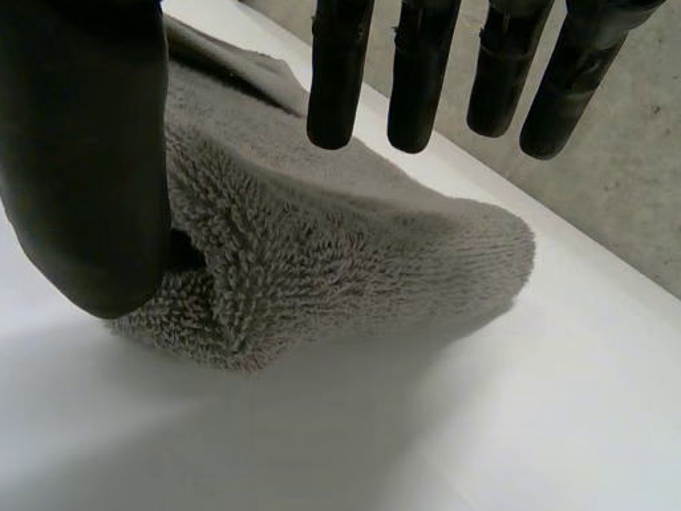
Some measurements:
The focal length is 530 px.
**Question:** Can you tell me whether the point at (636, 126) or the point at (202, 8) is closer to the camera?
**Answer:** point at (636, 126)

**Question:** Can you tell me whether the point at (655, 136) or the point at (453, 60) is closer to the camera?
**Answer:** point at (655, 136)

